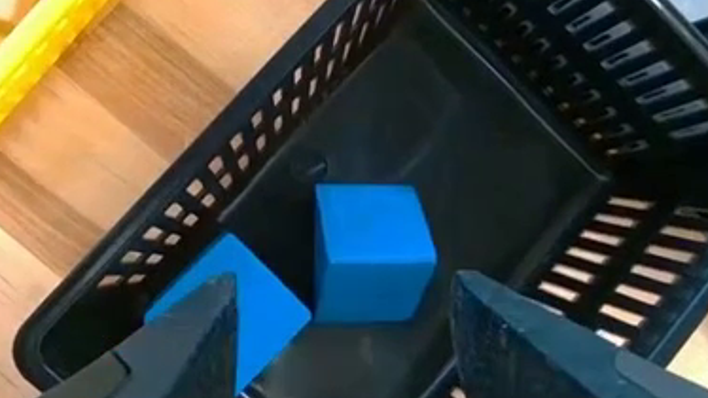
how much to move the arm left or right and up or down so it lines up with the black bin seen at (x=585, y=78)
Answer:
72mm to the right, then 26mm up.
How much farther forward along the tool axis is the black bin seen at (x=585, y=78) than the fingertips?
Answer:
76mm.
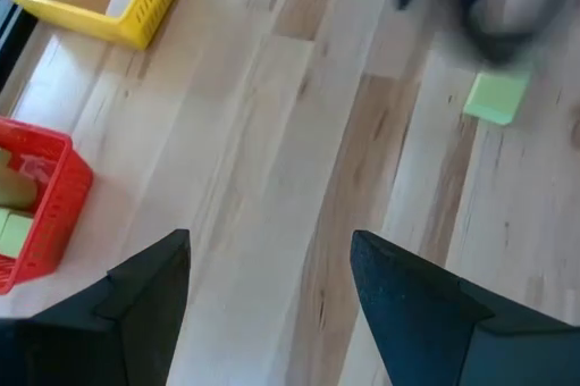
how much to move the arm left or right and up or down so it lines up with the green block
Answer:
165mm to the right, then 27mm up.
How much farther forward along the tool axis is the green block than the fingertips?
Answer:
161mm.
